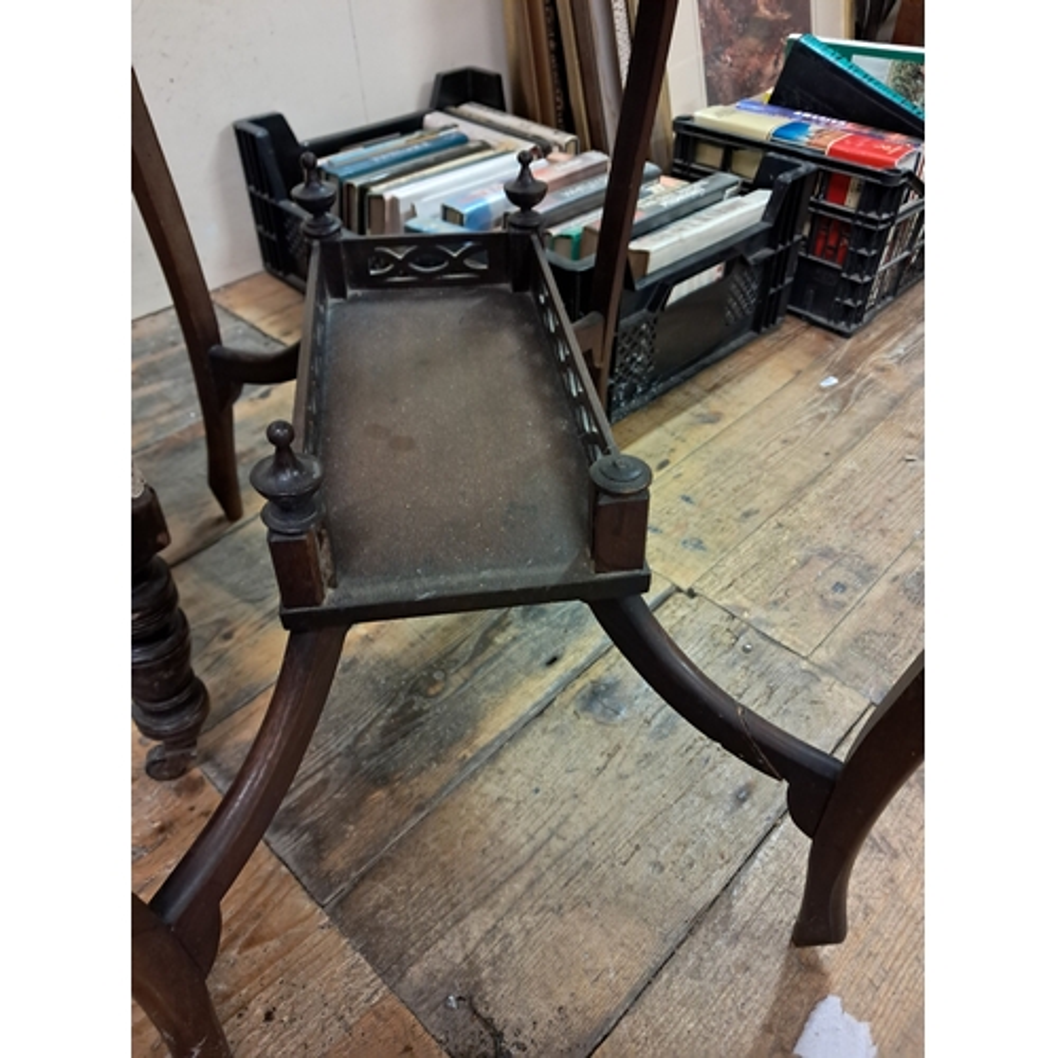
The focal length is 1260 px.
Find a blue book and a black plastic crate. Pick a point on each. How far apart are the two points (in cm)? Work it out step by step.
Blue book: pixel (392, 153), depth ≈ 175.5 cm
Black plastic crate: pixel (286, 174), depth ≈ 181.0 cm
Gap in the image plane ≈ 15.9 cm
Depth gap = 181.0 − 175.5 = 5.5 cm
Total distance = √(gap in the image plane² + depth gap²) = √(15.9² + 5.5²) = 16.8 cm
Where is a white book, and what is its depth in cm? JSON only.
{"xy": [439, 189], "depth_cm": 165.2}
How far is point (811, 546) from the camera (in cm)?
143.3
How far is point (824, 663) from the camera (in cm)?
130.6
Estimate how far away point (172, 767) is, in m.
1.211
